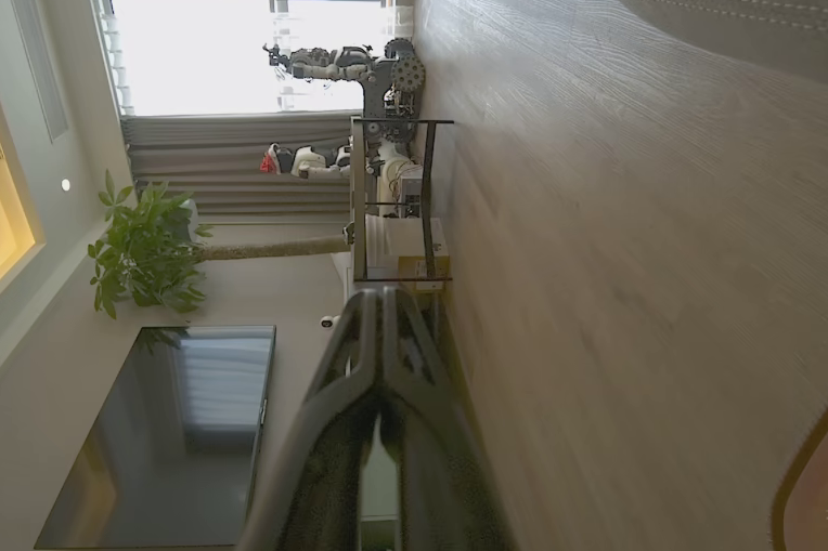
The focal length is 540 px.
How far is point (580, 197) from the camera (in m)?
1.18
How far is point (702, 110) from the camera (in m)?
0.76
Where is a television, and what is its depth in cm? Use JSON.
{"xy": [172, 435], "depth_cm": 250.9}
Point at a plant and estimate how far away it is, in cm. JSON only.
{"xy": [151, 251], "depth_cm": 373.0}
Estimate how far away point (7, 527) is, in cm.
229.1
